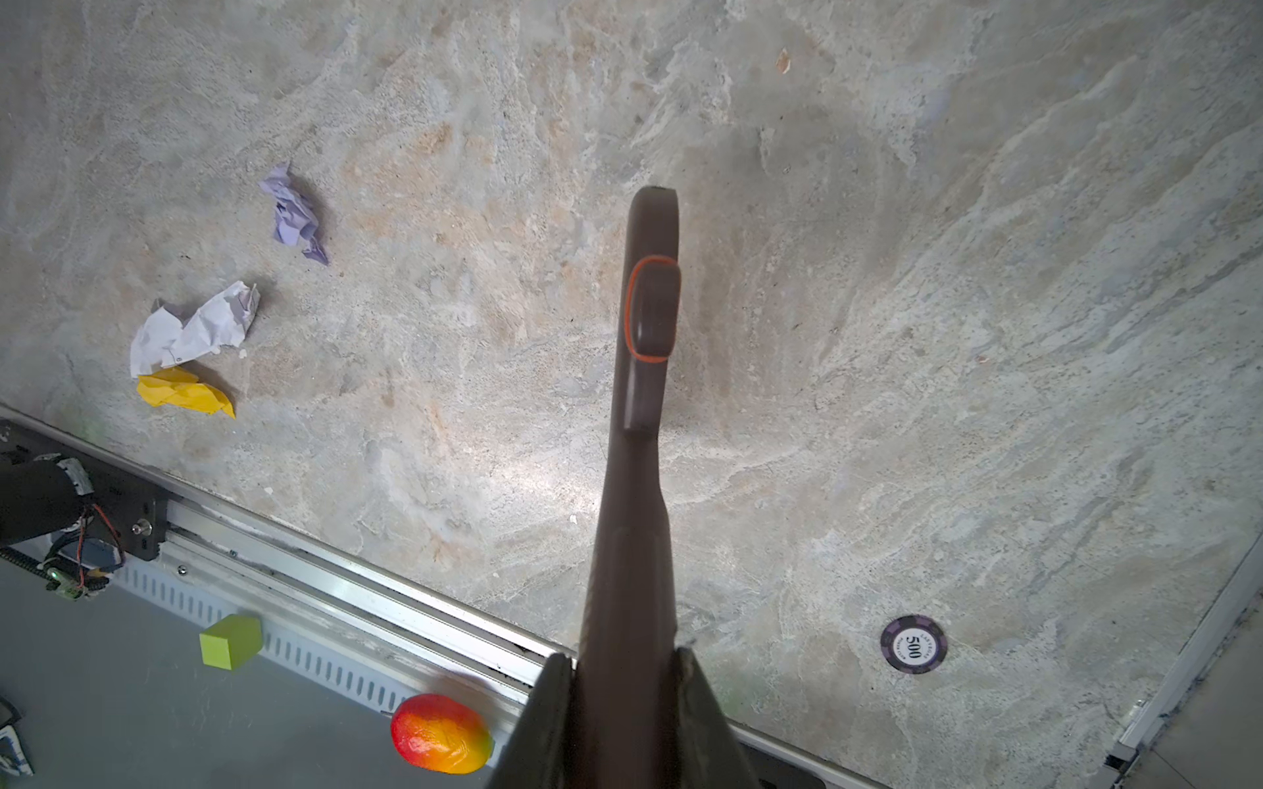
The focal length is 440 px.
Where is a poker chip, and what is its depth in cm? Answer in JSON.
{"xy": [914, 642], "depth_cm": 29.9}
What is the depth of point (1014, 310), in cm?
25.7
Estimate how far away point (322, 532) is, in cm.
38.6
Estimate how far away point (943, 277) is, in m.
0.261
